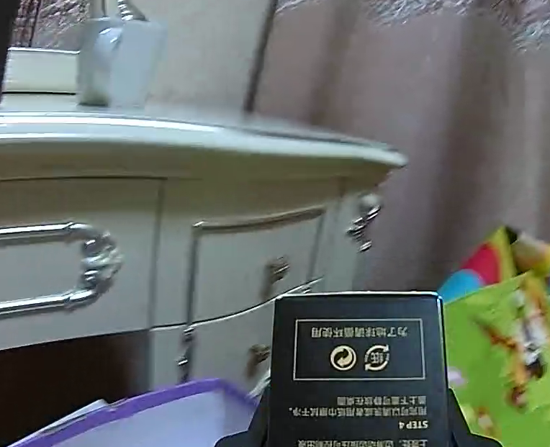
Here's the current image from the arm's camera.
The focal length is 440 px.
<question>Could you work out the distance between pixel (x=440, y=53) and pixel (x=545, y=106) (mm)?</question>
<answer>approximately 209 millimeters</answer>
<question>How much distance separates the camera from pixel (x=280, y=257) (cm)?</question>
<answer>approximately 51 centimeters</answer>
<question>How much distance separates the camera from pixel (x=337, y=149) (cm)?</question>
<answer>approximately 49 centimeters</answer>
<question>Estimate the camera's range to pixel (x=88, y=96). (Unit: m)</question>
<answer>approximately 0.39 meters</answer>
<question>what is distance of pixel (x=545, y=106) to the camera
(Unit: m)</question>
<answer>approximately 0.63 meters</answer>
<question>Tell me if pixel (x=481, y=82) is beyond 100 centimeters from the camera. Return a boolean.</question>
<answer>false</answer>
